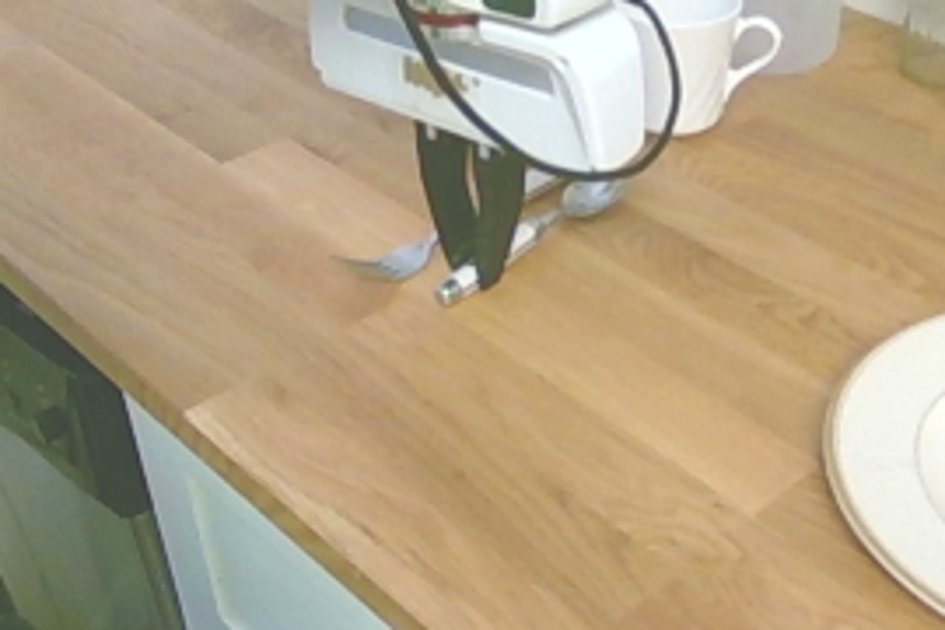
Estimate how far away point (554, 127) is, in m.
0.655
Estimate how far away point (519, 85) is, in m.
0.657
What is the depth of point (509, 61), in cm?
65.6
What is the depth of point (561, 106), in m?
0.646
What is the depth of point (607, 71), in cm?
63.0
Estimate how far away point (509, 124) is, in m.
0.673
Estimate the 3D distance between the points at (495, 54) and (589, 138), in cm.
6.6
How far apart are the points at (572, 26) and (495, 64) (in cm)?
5.6
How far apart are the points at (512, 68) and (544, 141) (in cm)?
3.8
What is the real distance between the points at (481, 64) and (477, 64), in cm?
0.2
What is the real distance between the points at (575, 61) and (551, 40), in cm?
1.5
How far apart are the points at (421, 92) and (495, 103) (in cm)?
5.1
